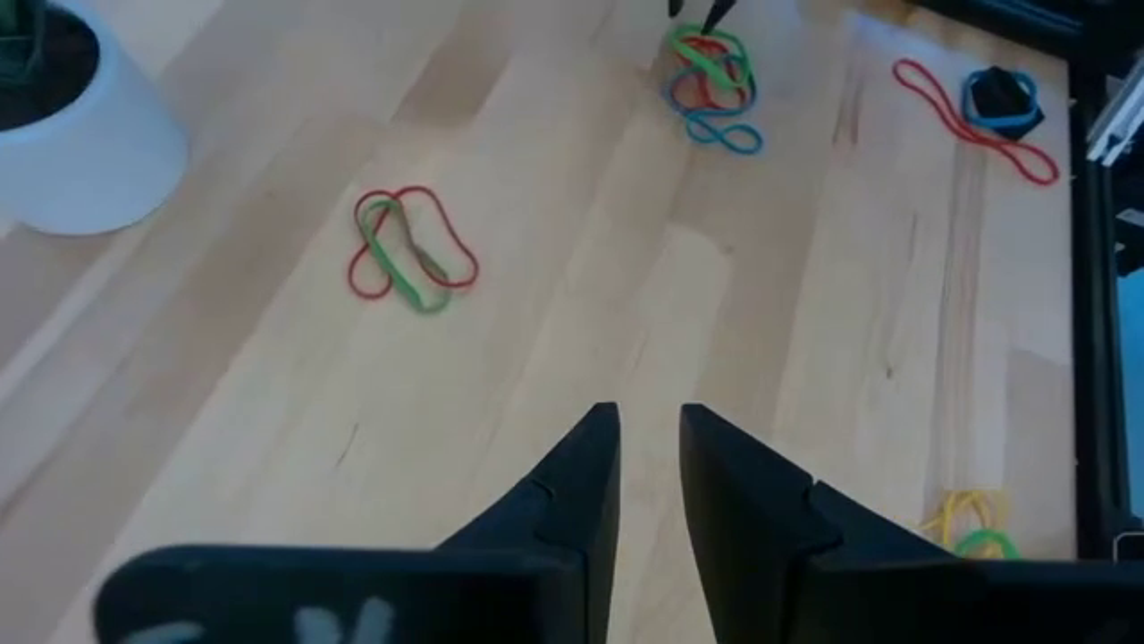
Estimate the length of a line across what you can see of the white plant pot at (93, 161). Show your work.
Actual span ≈ 9.8 cm
Opposite edges: (53, 230), (136, 64)
Span in pixels = √((136 − 53)² + (230 − 64)²) = 186 px
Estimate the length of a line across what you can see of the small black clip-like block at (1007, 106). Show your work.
Actual span ≈ 5.7 cm
Opposite edges: (978, 77), (1030, 129)
Span in pixels = √((1030 − 978)² + (129 − 77)²) = 74 px
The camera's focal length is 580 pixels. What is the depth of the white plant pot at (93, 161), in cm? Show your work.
Distance from the camera = focal length × actual span / span in pixels = 580 × 9.8 / 186 = 30.6 cm
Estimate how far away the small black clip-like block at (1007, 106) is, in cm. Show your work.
Distance from the camera = focal length × actual span / span in pixels = 580 × 5.7 / 74 = 44.7 cm
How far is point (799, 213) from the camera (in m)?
0.386
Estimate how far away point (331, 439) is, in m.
0.290
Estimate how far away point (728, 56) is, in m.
0.434
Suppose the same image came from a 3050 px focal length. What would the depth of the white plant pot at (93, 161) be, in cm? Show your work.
Distance from the camera = focal length × actual span / span in pixels = 3050 × 9.8 / 186 = 160.7 cm
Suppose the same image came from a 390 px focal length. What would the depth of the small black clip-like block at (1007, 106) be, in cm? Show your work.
Distance from the camera = focal length × actual span / span in pixels = 390 × 5.7 / 74 = 30.0 cm
